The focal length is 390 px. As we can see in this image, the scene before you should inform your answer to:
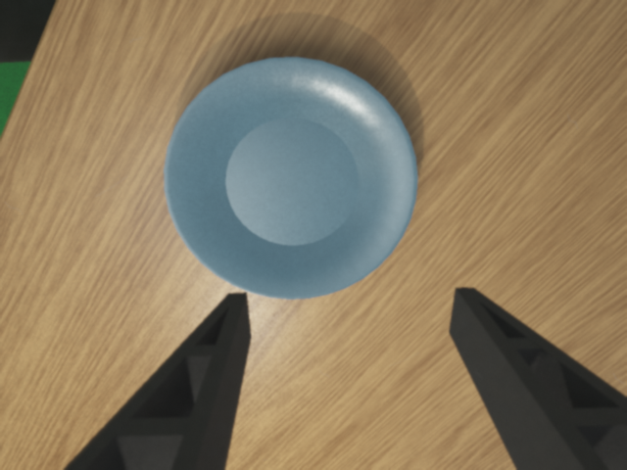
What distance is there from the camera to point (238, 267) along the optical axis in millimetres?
268

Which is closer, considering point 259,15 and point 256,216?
point 259,15

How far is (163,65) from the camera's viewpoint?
0.227 m

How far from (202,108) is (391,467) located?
1.245 feet

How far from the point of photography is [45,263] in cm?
28.0

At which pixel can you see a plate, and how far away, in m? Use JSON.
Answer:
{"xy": [290, 178], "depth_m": 0.255}

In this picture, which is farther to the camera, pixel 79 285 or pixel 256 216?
pixel 79 285

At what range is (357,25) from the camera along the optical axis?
0.222 metres

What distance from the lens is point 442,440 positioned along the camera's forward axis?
37.7cm

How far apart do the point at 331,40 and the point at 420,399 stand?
303 millimetres

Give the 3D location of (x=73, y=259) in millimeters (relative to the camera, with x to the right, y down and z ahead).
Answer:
(-172, 18, 279)

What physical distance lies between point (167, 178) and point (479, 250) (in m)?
0.223

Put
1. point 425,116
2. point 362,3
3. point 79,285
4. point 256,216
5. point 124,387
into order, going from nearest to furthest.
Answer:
point 362,3 → point 425,116 → point 256,216 → point 79,285 → point 124,387

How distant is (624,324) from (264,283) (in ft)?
0.986

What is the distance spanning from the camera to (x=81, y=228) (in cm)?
26.9

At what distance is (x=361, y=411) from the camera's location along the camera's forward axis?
1.170ft

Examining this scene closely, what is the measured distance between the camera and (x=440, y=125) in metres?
0.248

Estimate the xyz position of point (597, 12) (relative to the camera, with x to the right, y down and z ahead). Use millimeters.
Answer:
(163, -128, 223)
